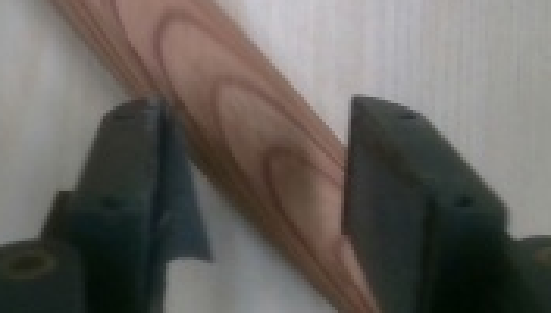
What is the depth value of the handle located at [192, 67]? The handle located at [192, 67] lies at roughly 111 millimeters from the camera.
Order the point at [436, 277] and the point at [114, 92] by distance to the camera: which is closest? From the camera's viewpoint, the closer of the point at [436, 277] and the point at [114, 92] is the point at [436, 277].
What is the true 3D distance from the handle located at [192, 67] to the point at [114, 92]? As the crow flies, the handle located at [192, 67] to the point at [114, 92] is 30 millimeters.
